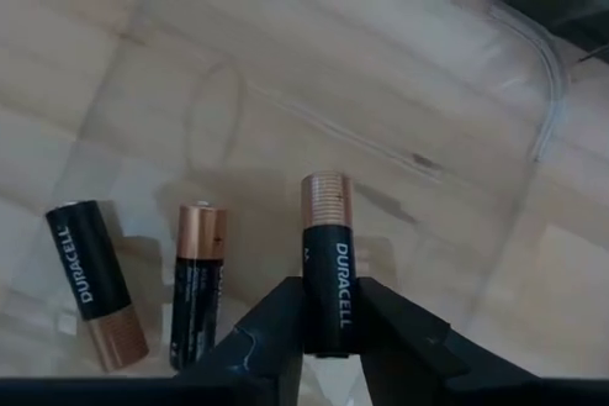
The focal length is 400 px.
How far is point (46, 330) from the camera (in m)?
0.125
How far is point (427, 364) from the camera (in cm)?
6.5
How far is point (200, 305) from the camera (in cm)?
11.5
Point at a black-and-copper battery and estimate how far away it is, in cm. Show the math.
Location: (75, 220)
Opposite edges: (69, 203), (126, 366)
Size in the image = sqrt((126 - 69)^2 + (366 - 203)^2) = 173 px
True size ≈ 4.9 cm
Depth = focal length * true size / size in the image = 400 * 4.9 / 173 = 11.3 cm
